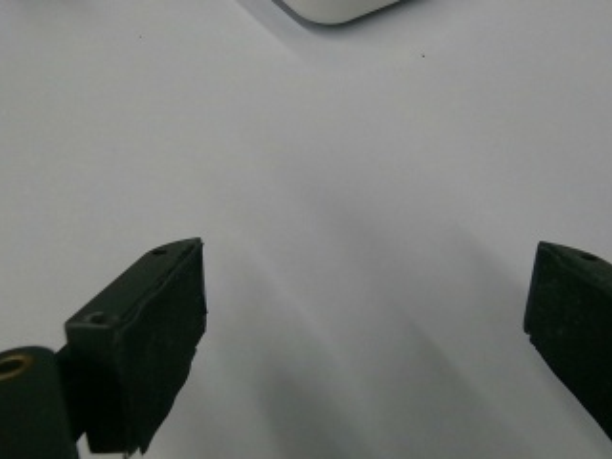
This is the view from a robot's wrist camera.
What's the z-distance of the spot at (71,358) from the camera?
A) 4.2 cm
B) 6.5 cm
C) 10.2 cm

B

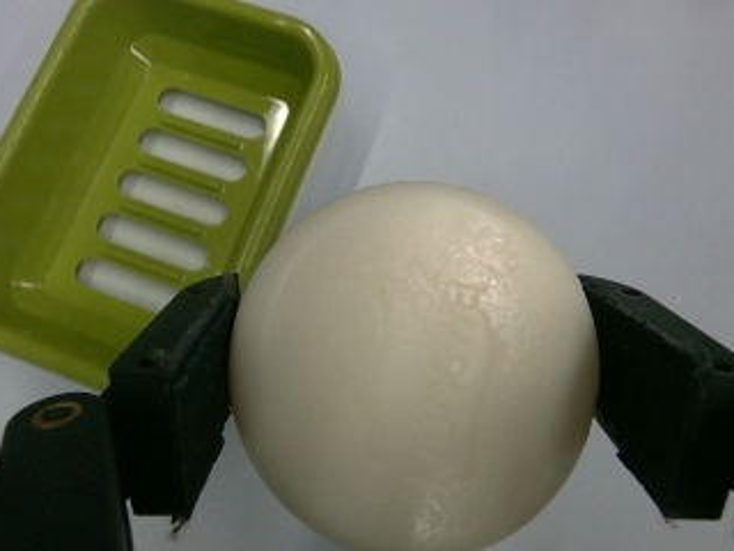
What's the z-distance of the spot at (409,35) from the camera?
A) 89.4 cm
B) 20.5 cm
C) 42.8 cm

B

